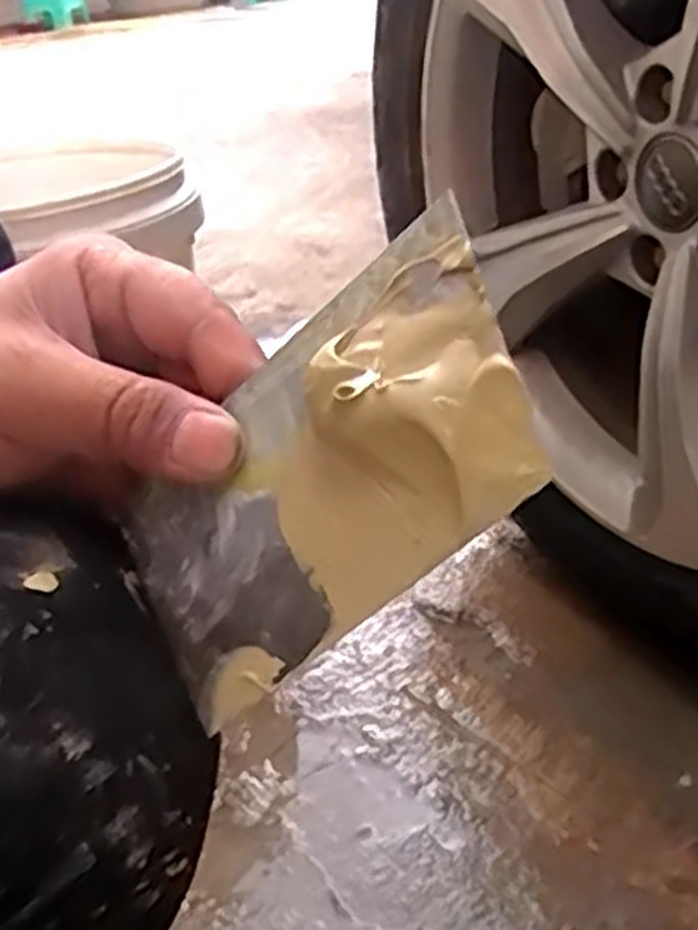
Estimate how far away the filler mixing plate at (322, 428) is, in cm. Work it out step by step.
Endpoints: (146, 597), (502, 332)
Physical span ~ 10.8 cm
Apparent span = sqrt((502 - 146)**2 + (597 - 332)**2) = 444 px
Focal length ~ 960 px
Distance = focal length * physical span / apparent span = 960 * 10.8 / 444 = 23.4 cm
